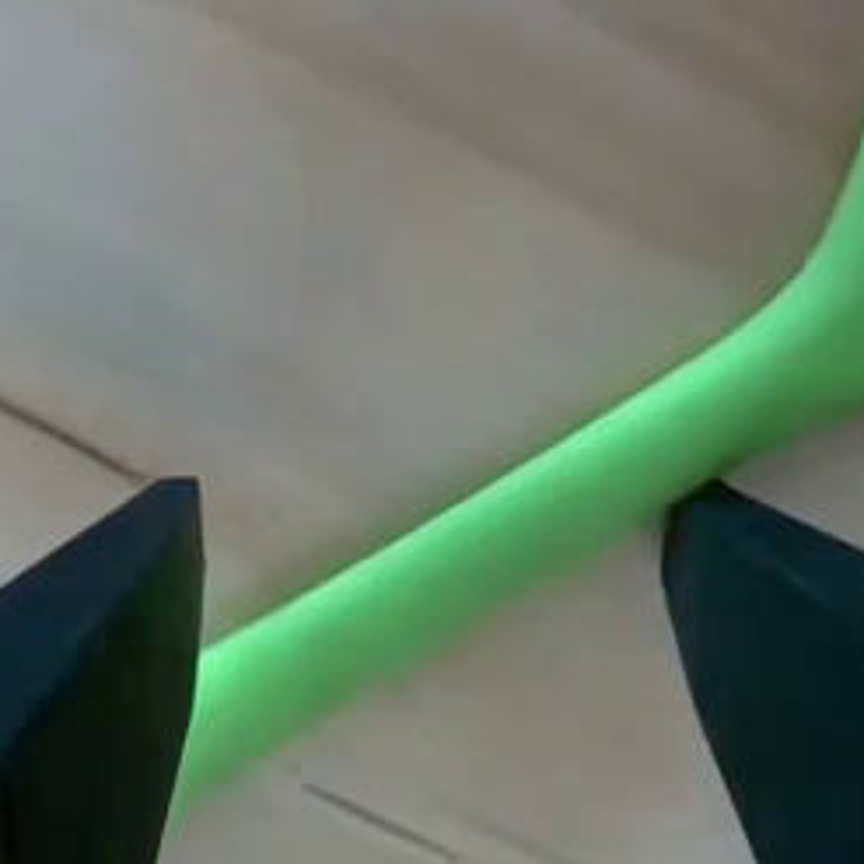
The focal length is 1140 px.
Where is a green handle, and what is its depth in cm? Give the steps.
Pixel: (578, 494)
Edges: (463, 502), (518, 592)
Size in the image = √((518 − 463)² + (592 − 502)²) = 105 px
Physical size ≈ 1.0 cm
Distance = focal length × physical size ÷ size in the image = 1140 × 1.0 ÷ 105 = 10.9 cm
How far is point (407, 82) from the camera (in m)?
0.090
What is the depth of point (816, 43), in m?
0.081
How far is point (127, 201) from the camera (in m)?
0.101
